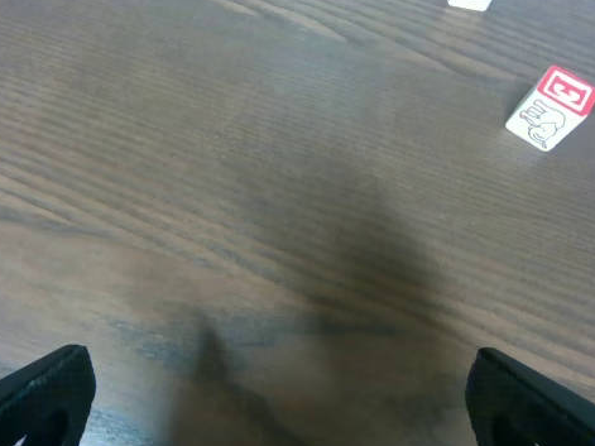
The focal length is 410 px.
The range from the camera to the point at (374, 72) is 27 cm.
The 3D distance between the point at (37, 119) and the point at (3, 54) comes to 6 cm.
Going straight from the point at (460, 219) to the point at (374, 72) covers 11 cm.
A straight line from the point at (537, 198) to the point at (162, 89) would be 22 cm long.
